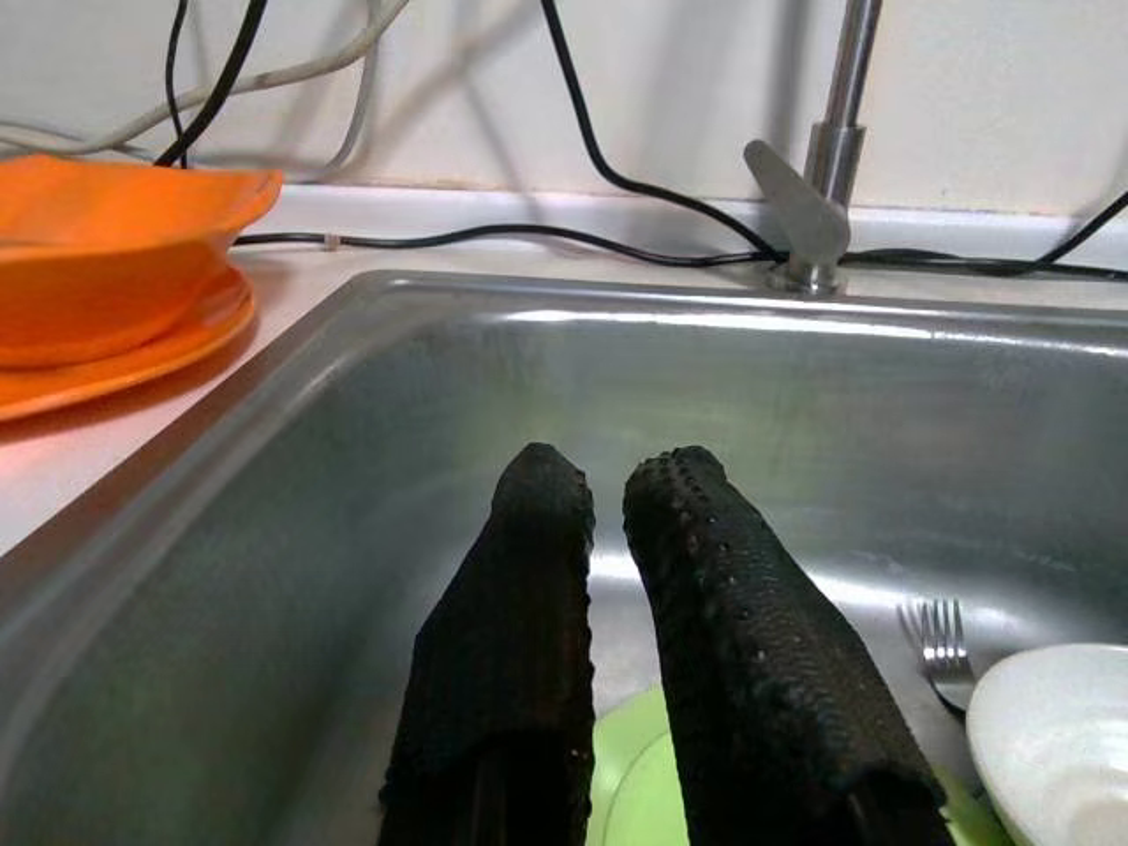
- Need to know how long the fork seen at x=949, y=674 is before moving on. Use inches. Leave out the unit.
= 2.4
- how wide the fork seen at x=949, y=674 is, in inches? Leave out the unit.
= 1.0
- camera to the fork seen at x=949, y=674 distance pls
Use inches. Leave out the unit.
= 14.7
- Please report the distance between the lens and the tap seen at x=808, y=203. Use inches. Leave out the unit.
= 13.6
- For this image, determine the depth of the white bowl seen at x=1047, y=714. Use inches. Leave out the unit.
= 12.7
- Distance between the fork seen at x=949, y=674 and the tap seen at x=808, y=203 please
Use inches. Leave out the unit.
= 10.2
